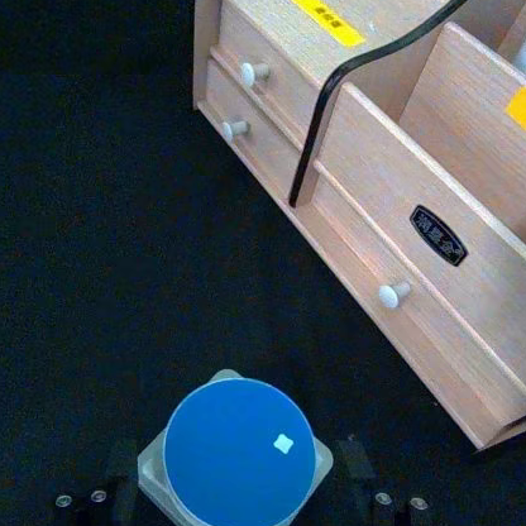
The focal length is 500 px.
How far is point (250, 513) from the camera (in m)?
0.160
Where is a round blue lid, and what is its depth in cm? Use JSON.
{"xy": [238, 441], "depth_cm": 17.2}
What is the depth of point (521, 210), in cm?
23.3
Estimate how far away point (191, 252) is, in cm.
27.8
